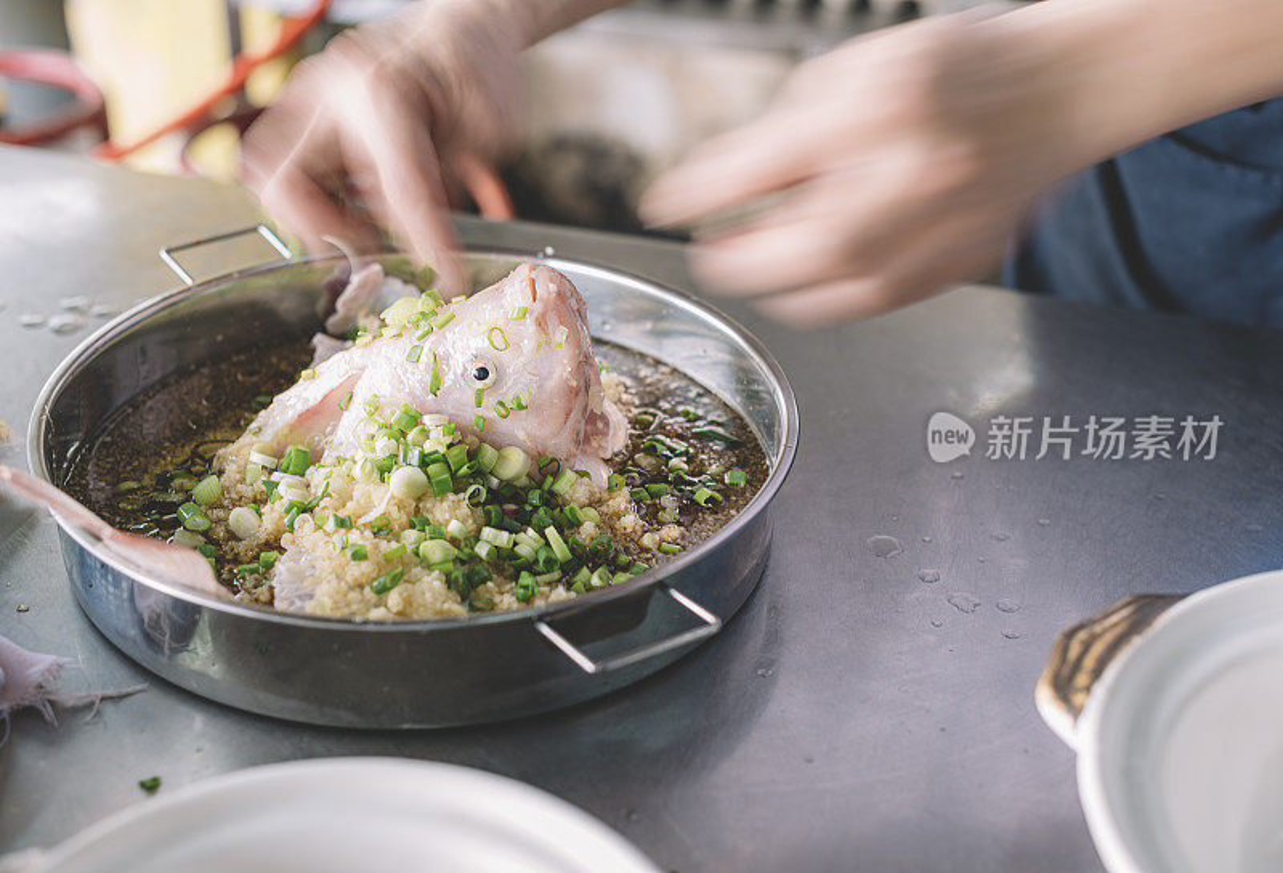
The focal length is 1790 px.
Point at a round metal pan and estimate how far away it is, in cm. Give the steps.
Location: (445, 645)
Edges: (60, 523), (765, 536)
Size in the image = sqrt((765 - 60)^2 + (536 - 523)^2) = 705 px
Real size: about 26.5 cm
Depth = focal length * real size / size in the image = 1790 * 26.5 / 705 = 67.3 cm
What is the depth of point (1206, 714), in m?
0.616
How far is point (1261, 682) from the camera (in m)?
0.631
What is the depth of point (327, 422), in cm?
79.2
